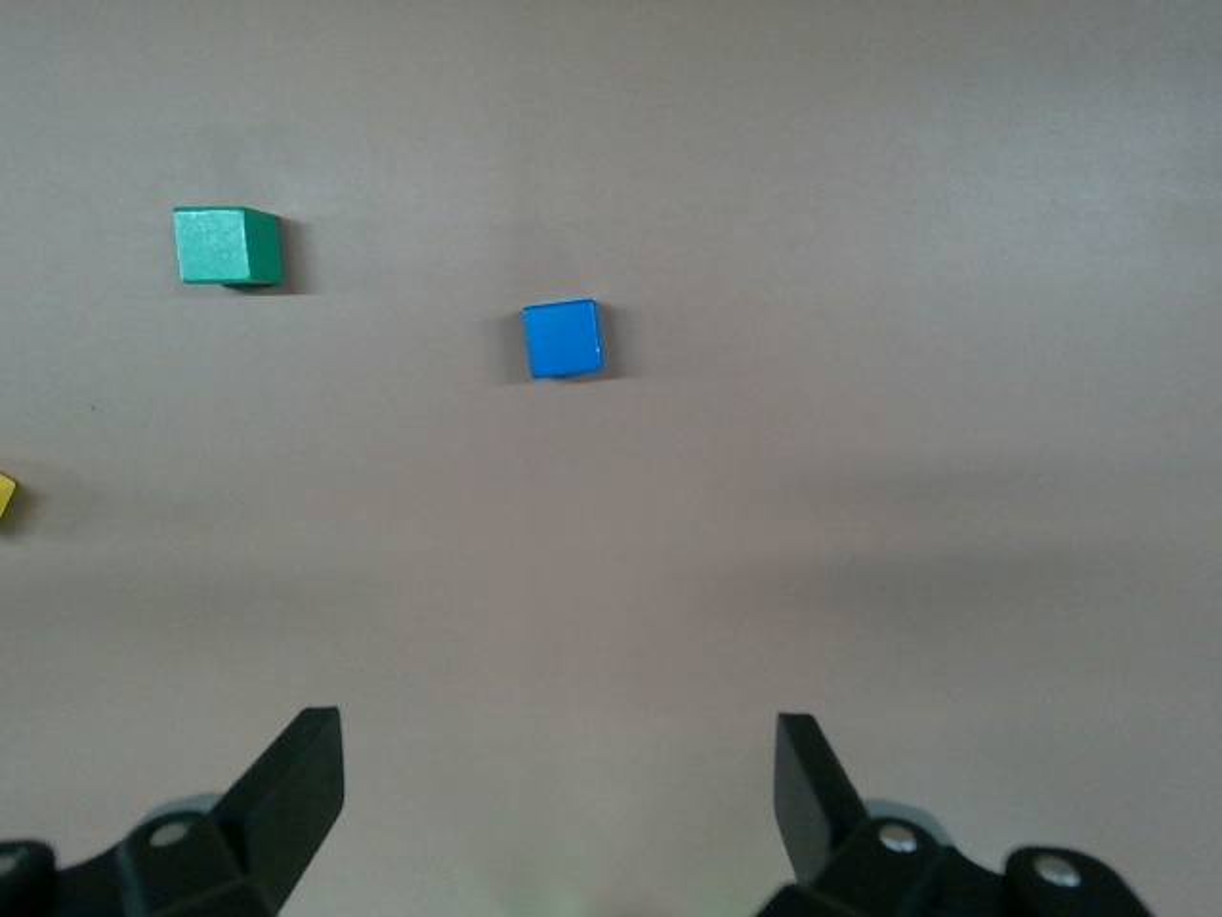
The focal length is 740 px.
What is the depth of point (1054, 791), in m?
0.626
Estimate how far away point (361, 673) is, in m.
0.609
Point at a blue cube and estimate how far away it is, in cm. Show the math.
Location: (564, 341)
Opposite edges: (526, 344), (602, 335)
Size in pixels = √((602 - 526)² + (344 - 335)²) = 77 px
Physical size ≈ 5.2 cm
Distance = focal length × physical size / size in pixels = 740 × 5.2 / 77 = 50.0 cm
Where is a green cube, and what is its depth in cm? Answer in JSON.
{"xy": [226, 245], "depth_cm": 49.4}
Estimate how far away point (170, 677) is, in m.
0.611
